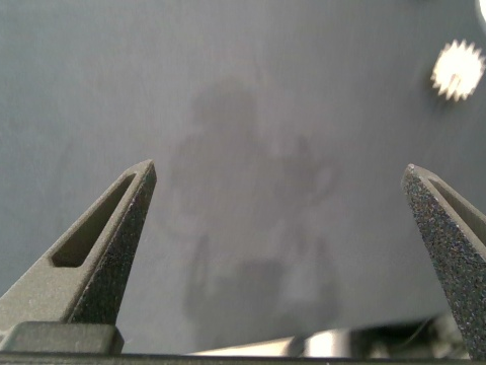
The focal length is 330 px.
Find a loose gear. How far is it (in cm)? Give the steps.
Position in the image: (459, 69)
Endpoints: (436, 60), (479, 80)
Size in pixels = sqrt((479 - 436)**2 + (80 - 60)**2) = 47 px
Actual size ~ 4.4 cm
Depth = focal length * actual size / size in pixels = 330 * 4.4 / 47 = 30.9 cm
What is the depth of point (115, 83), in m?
0.32
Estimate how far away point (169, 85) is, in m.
0.32
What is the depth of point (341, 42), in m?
0.34
